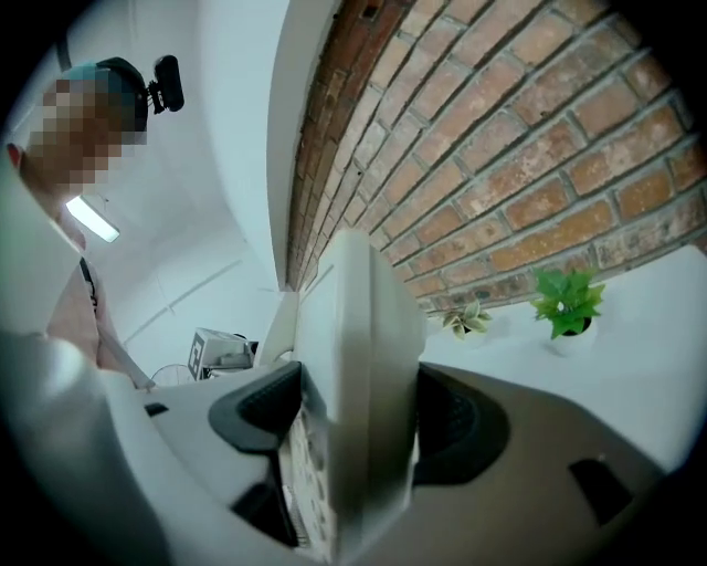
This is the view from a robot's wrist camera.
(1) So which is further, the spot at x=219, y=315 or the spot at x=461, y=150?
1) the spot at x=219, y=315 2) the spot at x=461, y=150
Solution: 1
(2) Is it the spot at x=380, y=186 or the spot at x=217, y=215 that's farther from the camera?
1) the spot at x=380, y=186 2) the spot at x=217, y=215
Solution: 2
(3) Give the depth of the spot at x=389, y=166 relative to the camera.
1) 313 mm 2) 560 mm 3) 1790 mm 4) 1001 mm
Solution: 1
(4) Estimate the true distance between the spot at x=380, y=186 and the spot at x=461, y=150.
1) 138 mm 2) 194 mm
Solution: 2
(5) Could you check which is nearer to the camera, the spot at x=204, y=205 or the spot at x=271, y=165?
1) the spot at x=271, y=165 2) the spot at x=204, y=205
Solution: 1
